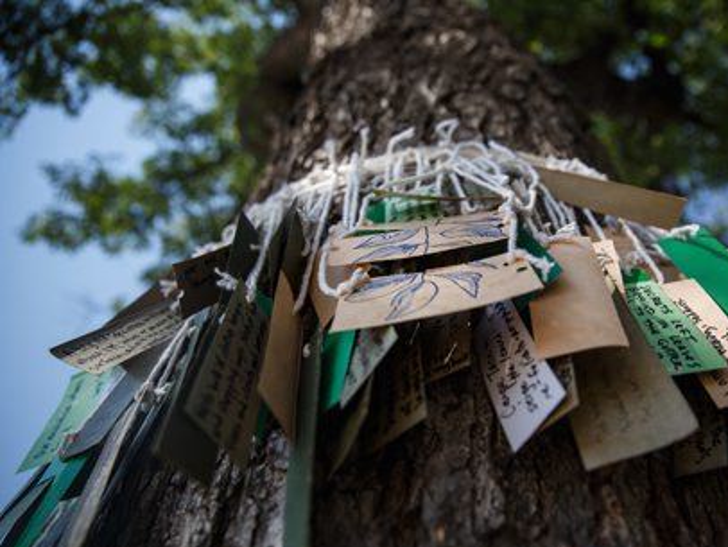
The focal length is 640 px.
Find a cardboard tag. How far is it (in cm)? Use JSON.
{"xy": [434, 293], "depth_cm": 36.4}
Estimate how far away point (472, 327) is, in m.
0.411
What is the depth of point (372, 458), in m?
0.368
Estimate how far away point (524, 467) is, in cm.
36.7
